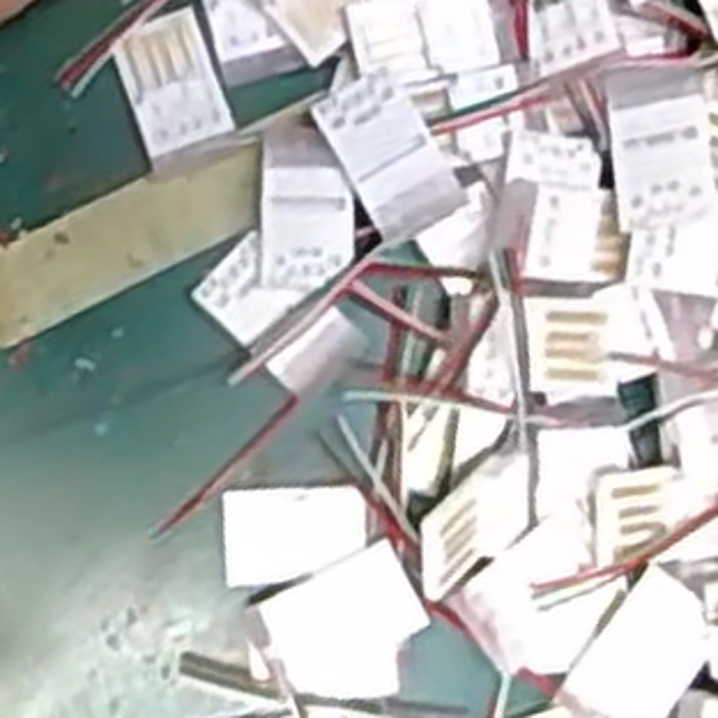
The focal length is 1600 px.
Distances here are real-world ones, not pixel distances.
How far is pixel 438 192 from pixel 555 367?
2.5cm

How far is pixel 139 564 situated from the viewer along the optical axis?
0.198m

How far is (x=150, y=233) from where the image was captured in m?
0.200

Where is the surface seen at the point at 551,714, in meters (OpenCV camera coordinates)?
(0.023, 0.042, 0.195)

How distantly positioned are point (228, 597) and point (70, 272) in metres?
0.044

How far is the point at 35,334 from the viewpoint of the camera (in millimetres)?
199

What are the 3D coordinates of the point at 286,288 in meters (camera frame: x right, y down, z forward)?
(-0.009, -0.009, 0.195)

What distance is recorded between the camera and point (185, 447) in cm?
19.8

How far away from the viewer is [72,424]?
0.650ft

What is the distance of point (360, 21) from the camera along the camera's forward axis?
0.636ft

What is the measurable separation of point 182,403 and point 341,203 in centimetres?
3.2

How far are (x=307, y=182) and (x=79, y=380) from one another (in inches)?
1.47

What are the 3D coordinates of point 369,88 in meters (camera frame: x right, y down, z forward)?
(0.001, -0.033, 0.192)

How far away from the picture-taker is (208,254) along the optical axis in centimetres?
19.8

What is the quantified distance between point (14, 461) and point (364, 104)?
61mm

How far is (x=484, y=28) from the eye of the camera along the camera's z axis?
19.3 cm

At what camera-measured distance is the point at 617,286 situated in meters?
0.190
